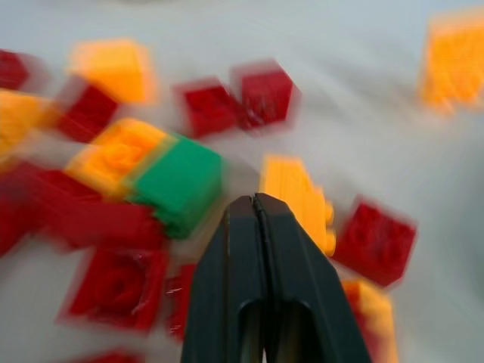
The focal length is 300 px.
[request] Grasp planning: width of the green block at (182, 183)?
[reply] 4.0 cm
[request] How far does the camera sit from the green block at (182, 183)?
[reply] 13.4 cm
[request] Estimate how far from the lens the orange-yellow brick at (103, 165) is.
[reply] 14.4 cm
